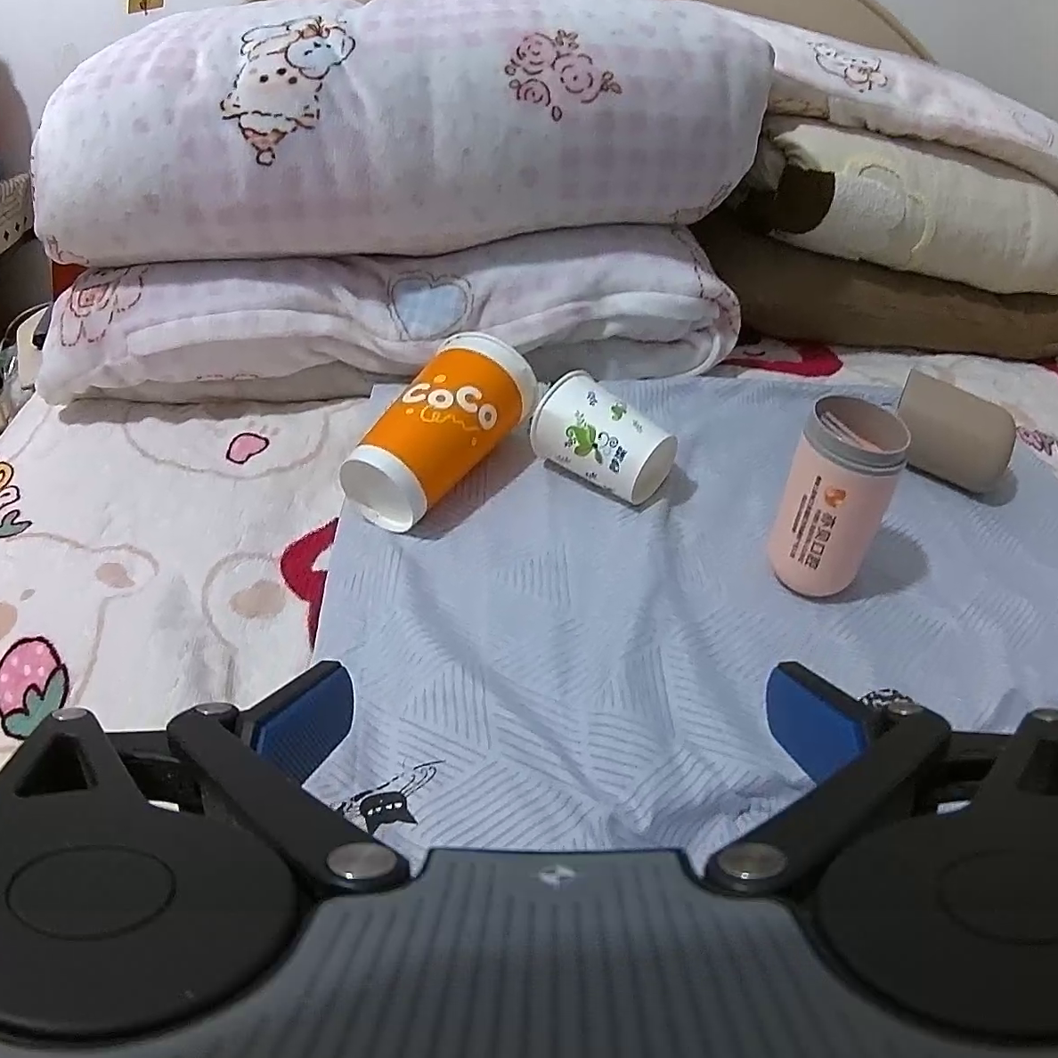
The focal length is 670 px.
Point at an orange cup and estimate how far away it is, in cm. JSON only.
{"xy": [436, 430], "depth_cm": 40.3}
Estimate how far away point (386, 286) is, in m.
0.518
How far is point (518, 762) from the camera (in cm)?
29.1
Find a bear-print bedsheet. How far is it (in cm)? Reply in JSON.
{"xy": [99, 587], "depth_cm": 35.9}
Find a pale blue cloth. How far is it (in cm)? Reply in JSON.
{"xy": [589, 604], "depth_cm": 37.3}
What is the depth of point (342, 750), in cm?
29.4
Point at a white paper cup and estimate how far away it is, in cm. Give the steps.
Location: (603, 448)
Opposite edges: (540, 401), (663, 483)
Apparent span = √((663 − 540)² + (483 − 401)²) = 148 px
Real span ≈ 9.6 cm
Distance = focal length × real span ÷ apparent span = 670 × 9.6 ÷ 148 = 43.5 cm
